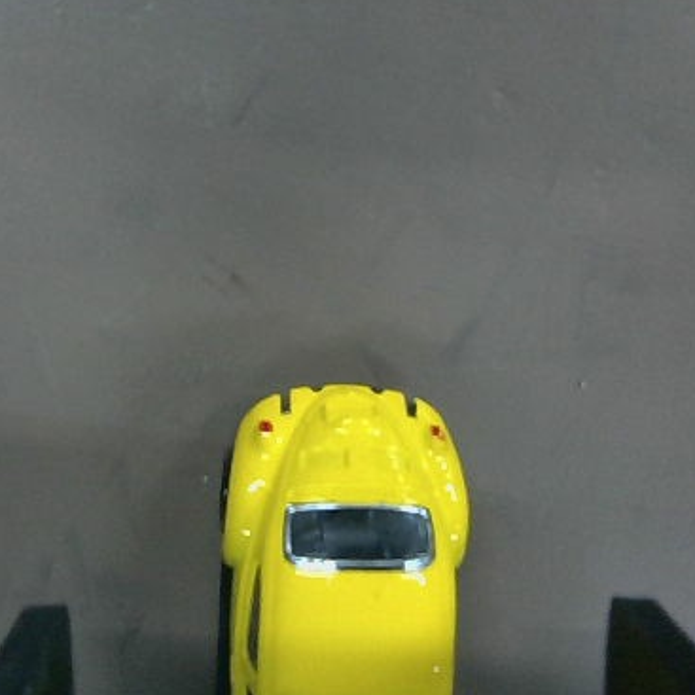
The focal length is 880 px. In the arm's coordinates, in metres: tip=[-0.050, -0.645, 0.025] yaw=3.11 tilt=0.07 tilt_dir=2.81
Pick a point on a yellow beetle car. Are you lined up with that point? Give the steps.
Yellow beetle car: at (347, 519)
Where the gripper would land: (335, 630)
Gap right in the image ≈ 0.001 m
Gap up in the image ≈ 0.023 m
Image right, in the arm's axes = (cos(yaw), sin(yaw)) = (cos(3.11), sin(3.11)) = (-1.000, 0.032)
Image up, in the arm's axes = (-sin(yaw), cos(yaw)) = (-0.032, -1.000)
Move = gap right · image right + gap up · image up = 0.001 · (-1.000, 0.032) + 0.023 · (-0.032, -1.000) = (-0.002, -0.023) m
Target = tip + move = (-0.050, -0.645) + (-0.002, -0.023) = (-0.052, -0.668) m
Distance to move = √((-0.002)² + (-0.023)²) = 0.023 m
Lined up (within 0.02 m)? 0.023 ≥ 0.02, so no
